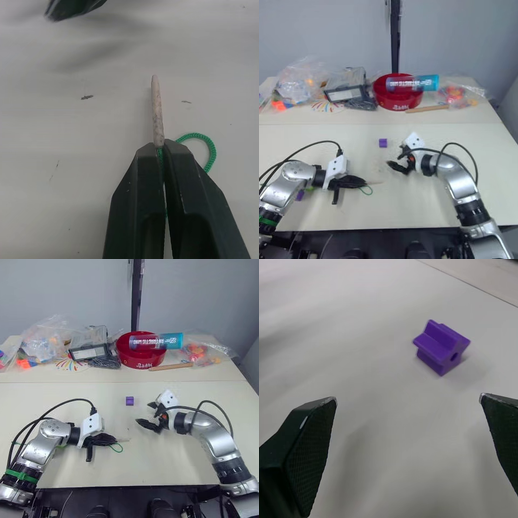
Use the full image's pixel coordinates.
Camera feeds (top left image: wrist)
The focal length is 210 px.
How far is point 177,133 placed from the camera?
11.7 cm

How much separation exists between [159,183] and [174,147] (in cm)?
2.3

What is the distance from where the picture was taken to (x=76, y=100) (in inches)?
5.36

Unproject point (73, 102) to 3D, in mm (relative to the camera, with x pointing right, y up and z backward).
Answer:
(-35, 17, -135)

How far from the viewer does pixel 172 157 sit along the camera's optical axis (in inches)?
2.89

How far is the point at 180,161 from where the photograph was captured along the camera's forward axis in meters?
0.071

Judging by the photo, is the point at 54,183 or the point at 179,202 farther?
the point at 54,183

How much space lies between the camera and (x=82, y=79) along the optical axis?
145mm

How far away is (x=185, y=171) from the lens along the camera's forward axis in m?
0.067

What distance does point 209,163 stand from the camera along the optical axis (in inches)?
4.18

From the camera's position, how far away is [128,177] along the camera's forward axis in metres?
0.072

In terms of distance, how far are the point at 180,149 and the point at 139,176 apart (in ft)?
0.071

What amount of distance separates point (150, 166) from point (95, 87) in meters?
0.086

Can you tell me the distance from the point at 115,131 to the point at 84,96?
3.4 centimetres

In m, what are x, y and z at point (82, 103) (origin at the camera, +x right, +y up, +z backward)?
(-0.029, 0.016, -0.135)

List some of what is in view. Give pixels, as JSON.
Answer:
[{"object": "lace", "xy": [155, 111]}]
